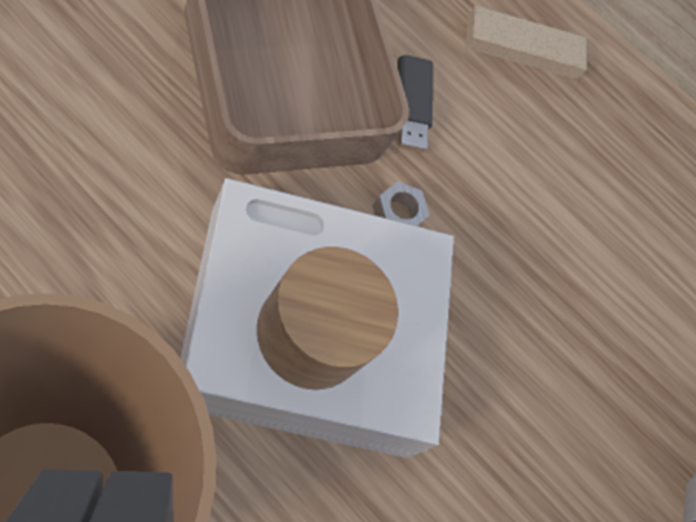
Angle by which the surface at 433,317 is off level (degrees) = 0
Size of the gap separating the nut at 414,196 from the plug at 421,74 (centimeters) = 2.2
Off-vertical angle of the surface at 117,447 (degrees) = 8
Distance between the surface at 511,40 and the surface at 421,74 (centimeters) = 5.2
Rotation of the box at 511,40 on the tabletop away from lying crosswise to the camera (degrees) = 7
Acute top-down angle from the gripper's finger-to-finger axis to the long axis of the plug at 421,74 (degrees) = 85
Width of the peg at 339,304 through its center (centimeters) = 4.0
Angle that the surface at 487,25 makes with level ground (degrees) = 0
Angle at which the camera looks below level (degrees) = 63
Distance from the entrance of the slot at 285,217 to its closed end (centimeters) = 0.4
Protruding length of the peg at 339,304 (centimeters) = 3.3
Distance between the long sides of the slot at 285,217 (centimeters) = 0.9
